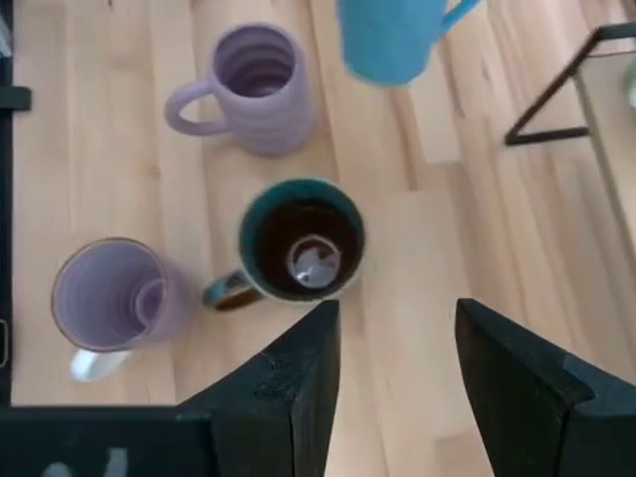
<question>On a mirror-reversed display of this view, which side of the cup would the blue mug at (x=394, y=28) show up on, left or right?</question>
<answer>Left.</answer>
<question>With image x growing to the right, if the target is the cup and the gripper is at the blue mug, is the error (target x minus gripper x) negative or positive?</question>
<answer>Negative.</answer>
